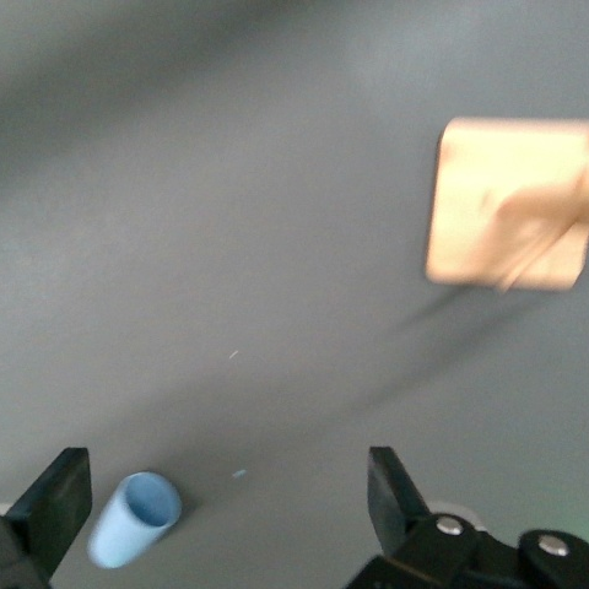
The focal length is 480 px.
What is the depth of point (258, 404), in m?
0.586
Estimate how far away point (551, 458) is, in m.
0.565
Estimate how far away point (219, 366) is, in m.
0.581
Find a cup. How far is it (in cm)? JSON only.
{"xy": [145, 506], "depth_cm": 61.5}
